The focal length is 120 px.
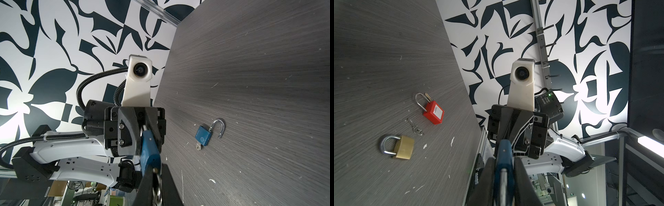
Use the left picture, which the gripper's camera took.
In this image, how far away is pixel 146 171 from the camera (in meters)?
0.086

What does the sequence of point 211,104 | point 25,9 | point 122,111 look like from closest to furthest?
point 122,111 → point 211,104 → point 25,9

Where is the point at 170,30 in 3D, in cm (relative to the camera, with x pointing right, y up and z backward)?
(8.5, 44.7, -74.4)

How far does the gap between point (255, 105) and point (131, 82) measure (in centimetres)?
22.6

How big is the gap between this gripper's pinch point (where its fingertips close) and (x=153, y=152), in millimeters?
14

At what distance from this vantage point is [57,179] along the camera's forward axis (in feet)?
1.109

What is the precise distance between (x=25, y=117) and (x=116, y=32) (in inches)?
24.50

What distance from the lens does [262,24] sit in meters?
0.239

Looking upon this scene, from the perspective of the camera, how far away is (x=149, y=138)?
0.110 metres

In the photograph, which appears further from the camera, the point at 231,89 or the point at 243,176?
the point at 231,89

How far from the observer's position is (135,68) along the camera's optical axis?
0.558 feet

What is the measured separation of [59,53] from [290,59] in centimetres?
82.6

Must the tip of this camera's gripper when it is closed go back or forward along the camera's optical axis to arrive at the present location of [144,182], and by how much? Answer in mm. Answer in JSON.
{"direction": "back", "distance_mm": 17}

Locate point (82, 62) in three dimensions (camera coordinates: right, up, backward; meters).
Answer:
(-0.404, 0.214, -0.621)

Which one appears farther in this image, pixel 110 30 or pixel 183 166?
pixel 110 30

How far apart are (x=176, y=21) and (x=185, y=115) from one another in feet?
2.005

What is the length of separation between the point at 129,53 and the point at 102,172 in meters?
0.584

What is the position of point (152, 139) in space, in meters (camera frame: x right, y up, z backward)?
(-0.004, -0.031, -0.109)

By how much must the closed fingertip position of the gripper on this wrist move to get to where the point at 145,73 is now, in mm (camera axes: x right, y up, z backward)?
(-17, 95, -83)

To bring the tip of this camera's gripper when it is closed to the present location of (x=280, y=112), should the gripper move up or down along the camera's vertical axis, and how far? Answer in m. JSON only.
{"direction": "up", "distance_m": 0.039}

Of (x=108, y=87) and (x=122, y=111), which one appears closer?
(x=122, y=111)

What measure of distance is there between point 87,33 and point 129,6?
0.888 feet

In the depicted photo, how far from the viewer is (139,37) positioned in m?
0.694

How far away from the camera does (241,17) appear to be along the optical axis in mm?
290

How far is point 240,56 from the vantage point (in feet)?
0.867

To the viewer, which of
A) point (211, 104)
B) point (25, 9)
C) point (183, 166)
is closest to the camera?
point (211, 104)

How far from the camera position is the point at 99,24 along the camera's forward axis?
61.8cm
